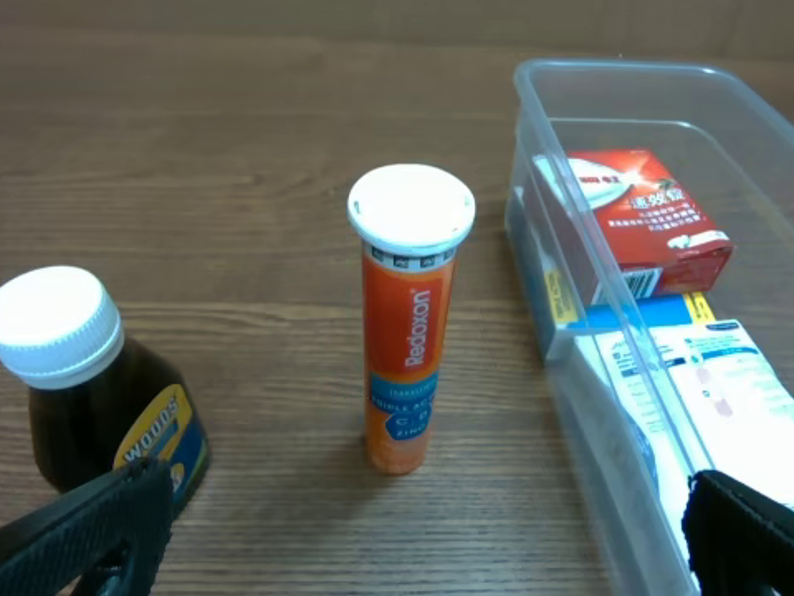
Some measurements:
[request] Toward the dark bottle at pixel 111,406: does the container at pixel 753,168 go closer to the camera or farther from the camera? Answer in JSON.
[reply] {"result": "closer"}
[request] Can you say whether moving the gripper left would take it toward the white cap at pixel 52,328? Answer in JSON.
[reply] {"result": true}
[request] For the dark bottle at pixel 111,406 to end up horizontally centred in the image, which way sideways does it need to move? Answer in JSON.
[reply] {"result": "right"}
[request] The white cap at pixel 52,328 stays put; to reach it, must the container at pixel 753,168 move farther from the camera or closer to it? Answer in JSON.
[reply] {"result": "closer"}
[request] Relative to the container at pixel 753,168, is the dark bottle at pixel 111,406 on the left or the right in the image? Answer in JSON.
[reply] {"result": "left"}
